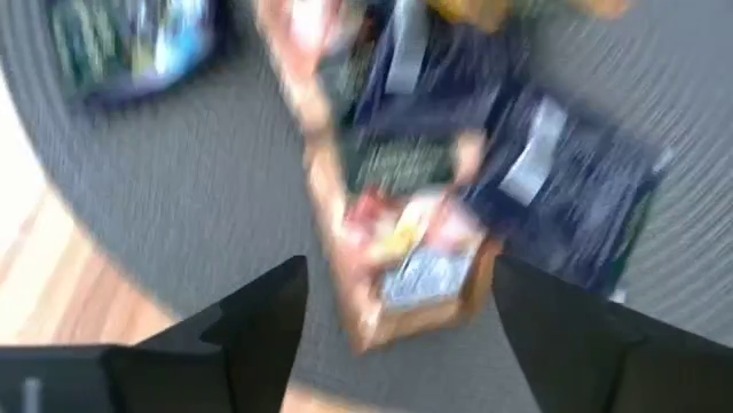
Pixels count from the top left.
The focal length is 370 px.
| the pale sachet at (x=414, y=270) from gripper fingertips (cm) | 2 |
